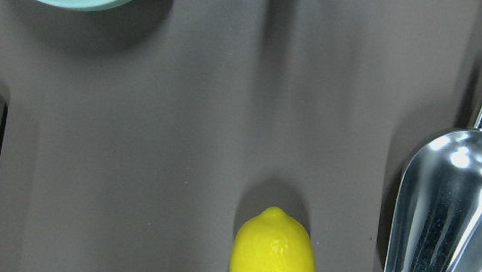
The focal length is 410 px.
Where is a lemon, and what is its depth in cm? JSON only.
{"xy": [271, 264], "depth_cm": 28.6}
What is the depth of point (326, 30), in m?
0.357
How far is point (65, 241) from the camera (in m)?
0.336
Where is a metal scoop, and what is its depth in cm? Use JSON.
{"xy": [463, 184], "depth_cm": 33.0}
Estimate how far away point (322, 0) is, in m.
0.358
